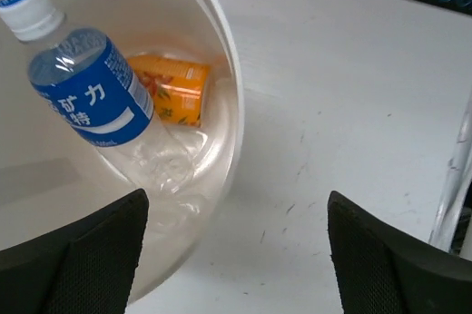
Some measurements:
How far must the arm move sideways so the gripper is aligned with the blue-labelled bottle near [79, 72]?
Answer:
3.9 inches left
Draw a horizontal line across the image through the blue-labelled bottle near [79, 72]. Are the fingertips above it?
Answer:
no
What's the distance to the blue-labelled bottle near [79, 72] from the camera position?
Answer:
8.5 inches
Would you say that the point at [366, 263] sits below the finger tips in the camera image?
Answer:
yes
